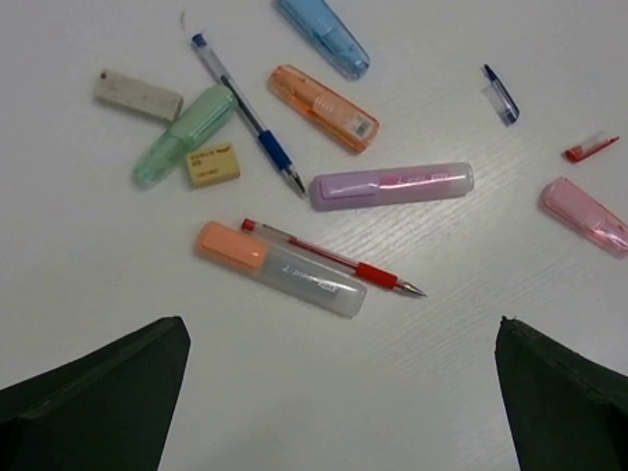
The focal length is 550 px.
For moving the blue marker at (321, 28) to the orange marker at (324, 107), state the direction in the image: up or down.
down
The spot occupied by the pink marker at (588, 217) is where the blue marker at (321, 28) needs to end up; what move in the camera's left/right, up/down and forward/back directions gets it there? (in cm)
right: 20.2, down: 13.4 and forward: 2.4
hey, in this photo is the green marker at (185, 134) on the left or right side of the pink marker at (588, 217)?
left
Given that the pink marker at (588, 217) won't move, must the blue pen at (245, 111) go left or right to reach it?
right
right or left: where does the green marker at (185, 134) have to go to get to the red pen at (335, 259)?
right
